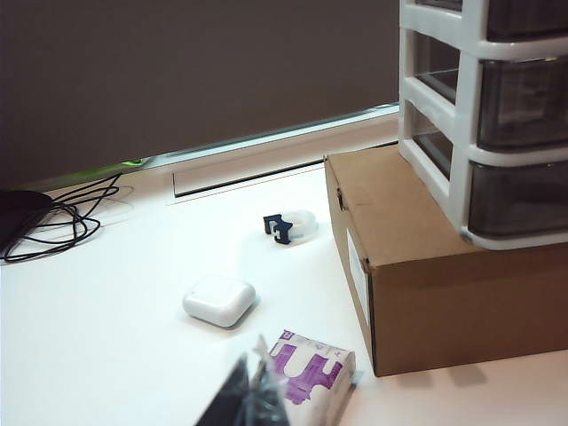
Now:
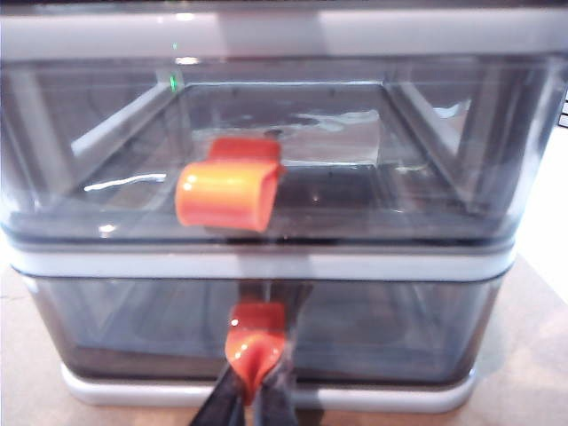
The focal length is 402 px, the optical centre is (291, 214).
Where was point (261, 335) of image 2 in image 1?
out of view
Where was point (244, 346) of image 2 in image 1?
out of view
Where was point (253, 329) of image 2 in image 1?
out of view
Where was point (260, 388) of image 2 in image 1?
on the gripper
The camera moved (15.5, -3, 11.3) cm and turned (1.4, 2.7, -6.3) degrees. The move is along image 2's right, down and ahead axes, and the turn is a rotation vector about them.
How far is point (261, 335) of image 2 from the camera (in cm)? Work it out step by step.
Match in image 1: out of view, so can't triangulate
Depth by eye ≈ 9.8 cm
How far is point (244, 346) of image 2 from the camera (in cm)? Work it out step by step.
Match in image 1: out of view, so can't triangulate
Depth by eye ≈ 9.4 cm
